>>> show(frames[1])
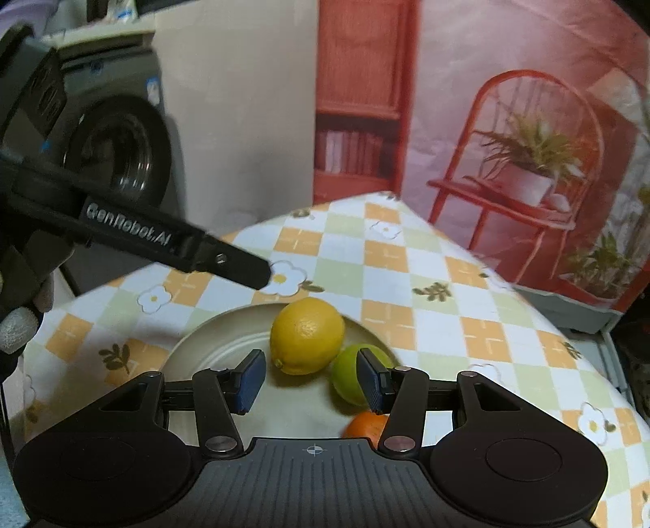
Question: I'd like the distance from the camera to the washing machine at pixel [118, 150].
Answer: ~853 mm

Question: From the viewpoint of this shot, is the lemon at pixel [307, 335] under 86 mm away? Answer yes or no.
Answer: no

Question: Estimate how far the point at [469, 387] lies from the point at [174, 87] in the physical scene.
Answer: ~1215 mm

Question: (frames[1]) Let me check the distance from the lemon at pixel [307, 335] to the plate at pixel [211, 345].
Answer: ~87 mm

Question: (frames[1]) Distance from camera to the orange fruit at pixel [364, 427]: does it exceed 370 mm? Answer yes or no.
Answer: no

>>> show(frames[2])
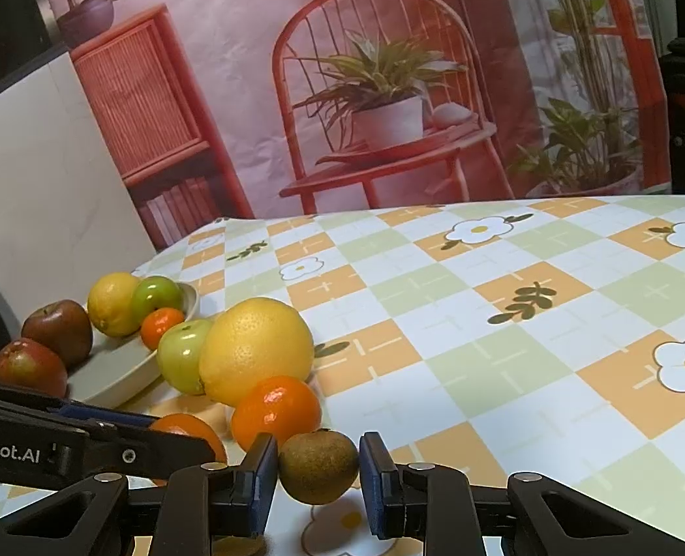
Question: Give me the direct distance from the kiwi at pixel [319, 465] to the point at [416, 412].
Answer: ~94 mm

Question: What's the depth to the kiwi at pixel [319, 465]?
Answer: ~130 mm

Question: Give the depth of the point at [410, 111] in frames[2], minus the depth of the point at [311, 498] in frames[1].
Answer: 875 mm

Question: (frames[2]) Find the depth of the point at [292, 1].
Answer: ~805 mm

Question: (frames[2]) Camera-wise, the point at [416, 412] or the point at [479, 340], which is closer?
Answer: the point at [416, 412]

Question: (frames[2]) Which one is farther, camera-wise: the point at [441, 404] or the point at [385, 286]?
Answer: the point at [385, 286]

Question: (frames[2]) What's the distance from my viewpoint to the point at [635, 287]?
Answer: ~243 mm

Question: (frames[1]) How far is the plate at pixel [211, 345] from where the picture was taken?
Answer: ~242 mm

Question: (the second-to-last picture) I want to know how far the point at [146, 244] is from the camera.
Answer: ~99 mm

